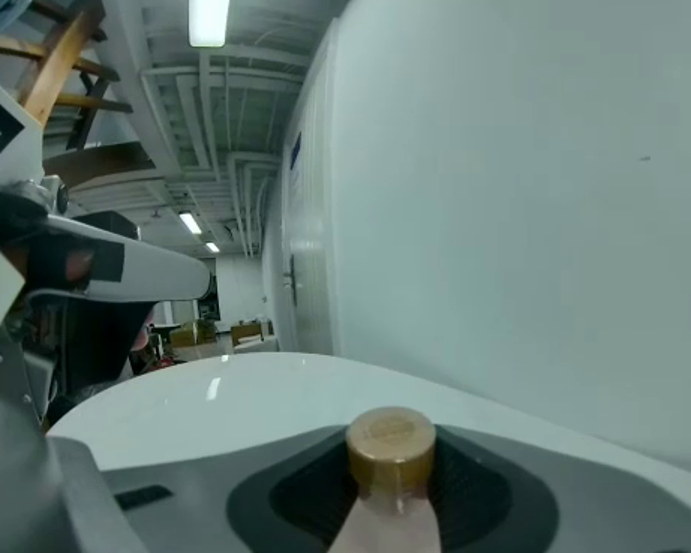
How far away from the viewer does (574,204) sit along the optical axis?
12.6 centimetres

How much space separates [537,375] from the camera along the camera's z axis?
151 millimetres

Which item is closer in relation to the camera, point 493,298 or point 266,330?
point 493,298

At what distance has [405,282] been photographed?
35.4cm

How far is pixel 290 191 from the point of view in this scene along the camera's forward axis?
53.70 inches

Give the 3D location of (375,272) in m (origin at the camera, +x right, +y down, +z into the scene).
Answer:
(0.058, -0.010, 0.444)

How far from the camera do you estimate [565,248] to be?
13.5 centimetres

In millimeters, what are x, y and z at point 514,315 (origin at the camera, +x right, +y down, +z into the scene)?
(163, 34, 180)

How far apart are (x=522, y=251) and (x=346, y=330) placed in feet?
1.633

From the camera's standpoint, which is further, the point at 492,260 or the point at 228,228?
the point at 228,228

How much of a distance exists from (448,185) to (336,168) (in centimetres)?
43.4

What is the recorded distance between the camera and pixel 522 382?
165mm

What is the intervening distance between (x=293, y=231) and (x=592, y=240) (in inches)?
50.34

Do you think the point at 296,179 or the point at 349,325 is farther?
the point at 296,179

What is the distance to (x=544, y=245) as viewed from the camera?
0.500 feet

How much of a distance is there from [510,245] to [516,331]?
0.286 ft

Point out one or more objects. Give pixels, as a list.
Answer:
- small container (388, 535)

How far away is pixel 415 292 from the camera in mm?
329
